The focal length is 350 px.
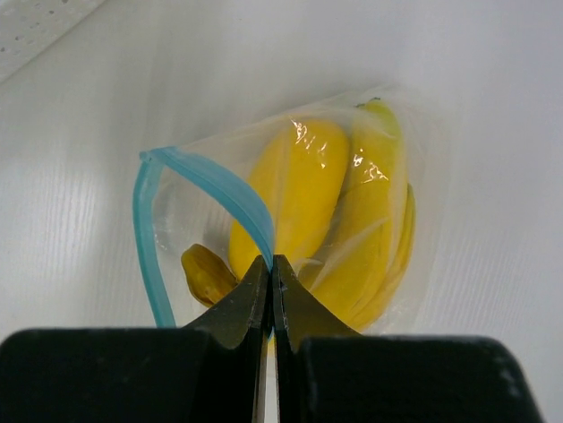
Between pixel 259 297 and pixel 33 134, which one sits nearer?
pixel 259 297

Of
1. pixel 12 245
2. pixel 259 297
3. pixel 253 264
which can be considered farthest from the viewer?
pixel 12 245

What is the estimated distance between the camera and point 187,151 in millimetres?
253

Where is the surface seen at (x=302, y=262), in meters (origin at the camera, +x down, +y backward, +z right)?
(0.032, -0.222, 0.013)

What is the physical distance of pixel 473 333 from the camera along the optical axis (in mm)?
278

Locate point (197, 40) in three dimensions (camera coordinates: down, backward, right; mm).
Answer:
(-121, -248, -60)

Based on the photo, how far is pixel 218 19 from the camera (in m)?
0.247

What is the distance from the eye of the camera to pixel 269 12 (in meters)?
0.248

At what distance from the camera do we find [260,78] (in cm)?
25.2

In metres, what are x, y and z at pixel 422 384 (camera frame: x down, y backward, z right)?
(0.015, -0.031, 0.013)

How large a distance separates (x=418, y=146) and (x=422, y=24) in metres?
0.087

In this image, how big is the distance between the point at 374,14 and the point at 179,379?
27.9cm

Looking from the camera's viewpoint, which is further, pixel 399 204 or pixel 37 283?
pixel 37 283

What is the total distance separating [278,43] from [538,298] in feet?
0.924

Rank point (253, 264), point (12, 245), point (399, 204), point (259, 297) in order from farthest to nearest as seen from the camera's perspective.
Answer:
point (12, 245) → point (399, 204) → point (253, 264) → point (259, 297)

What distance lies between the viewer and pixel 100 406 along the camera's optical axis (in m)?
0.030

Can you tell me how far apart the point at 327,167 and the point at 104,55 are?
0.586 ft

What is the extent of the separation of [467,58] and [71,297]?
0.345 metres

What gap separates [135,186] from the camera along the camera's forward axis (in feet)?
0.841

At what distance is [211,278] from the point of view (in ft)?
0.717

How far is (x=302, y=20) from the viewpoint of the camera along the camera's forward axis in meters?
0.249

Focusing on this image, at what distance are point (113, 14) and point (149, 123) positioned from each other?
3.07 inches

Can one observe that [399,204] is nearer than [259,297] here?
No
